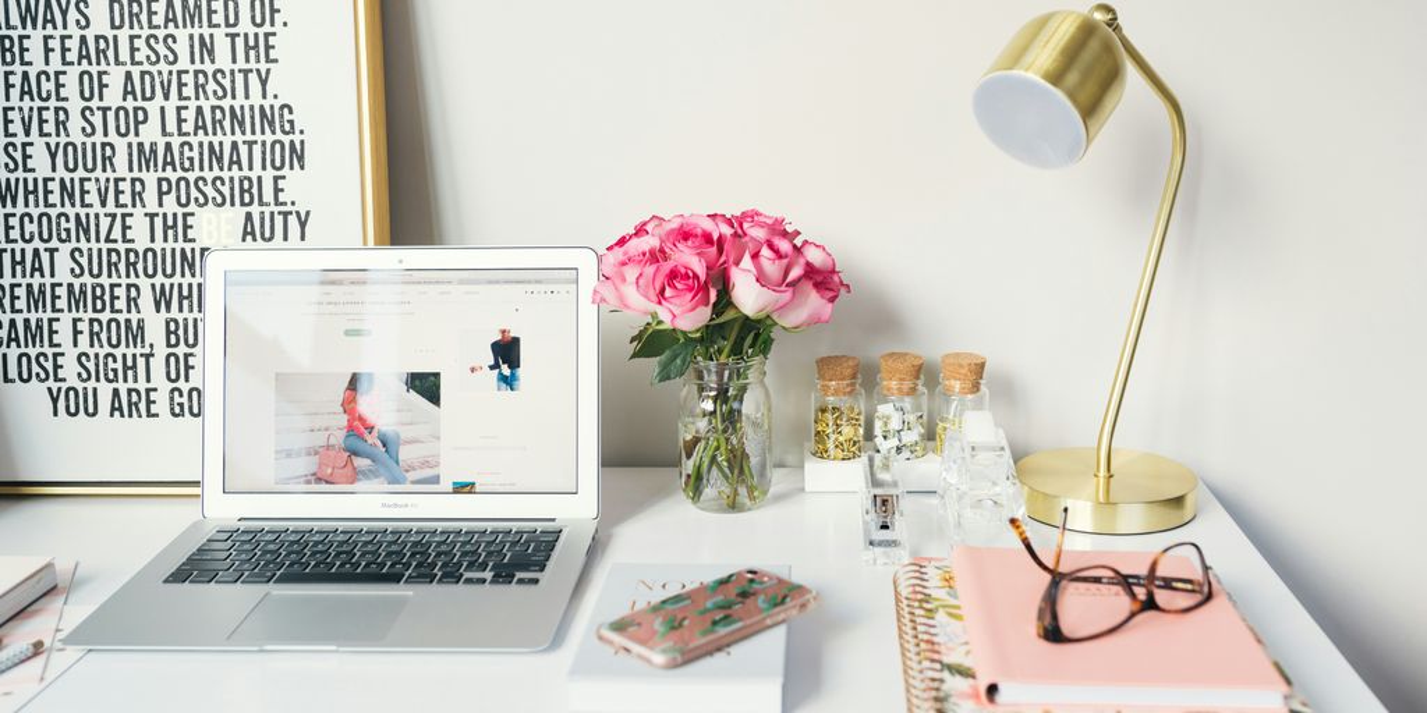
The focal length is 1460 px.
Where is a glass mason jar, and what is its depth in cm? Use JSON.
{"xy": [725, 435], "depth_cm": 114.0}
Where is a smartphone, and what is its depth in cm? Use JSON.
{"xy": [708, 616], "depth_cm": 91.1}
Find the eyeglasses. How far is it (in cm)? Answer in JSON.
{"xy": [1112, 591], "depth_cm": 91.9}
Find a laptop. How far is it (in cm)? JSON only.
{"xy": [382, 454], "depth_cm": 112.1}
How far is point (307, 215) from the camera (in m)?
1.211
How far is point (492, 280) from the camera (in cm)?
112.1
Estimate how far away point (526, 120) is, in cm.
123.0
